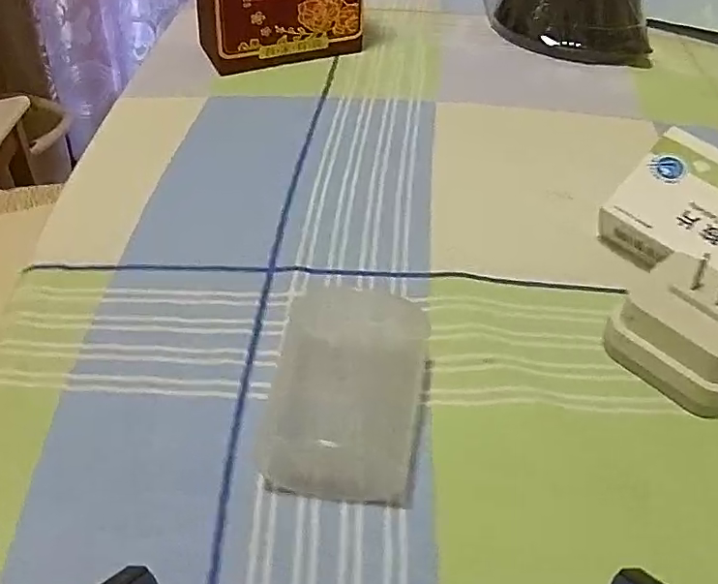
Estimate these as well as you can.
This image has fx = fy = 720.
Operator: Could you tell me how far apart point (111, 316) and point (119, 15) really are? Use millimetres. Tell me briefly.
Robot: The distance is about 1370 millimeters.
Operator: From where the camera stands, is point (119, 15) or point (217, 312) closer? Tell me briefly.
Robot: Point (217, 312), it seems.
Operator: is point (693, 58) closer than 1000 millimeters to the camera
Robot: yes
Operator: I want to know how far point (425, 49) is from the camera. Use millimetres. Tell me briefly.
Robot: It's 509 millimeters away.
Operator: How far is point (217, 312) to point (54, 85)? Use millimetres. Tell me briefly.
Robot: Around 1495 millimeters.
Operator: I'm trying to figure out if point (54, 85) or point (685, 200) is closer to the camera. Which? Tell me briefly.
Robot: Point (685, 200) is nearer.
